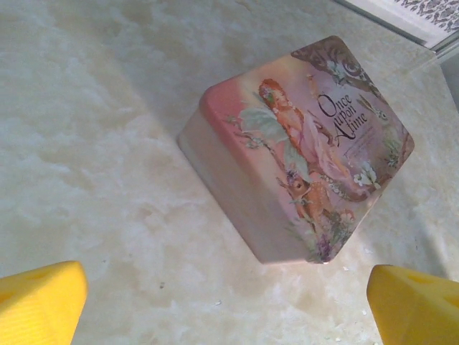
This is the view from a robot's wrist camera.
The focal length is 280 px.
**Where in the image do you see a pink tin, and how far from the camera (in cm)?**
x=287, y=164, 24.7 centimeters

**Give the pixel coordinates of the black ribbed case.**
No black ribbed case in view, so I can't say.

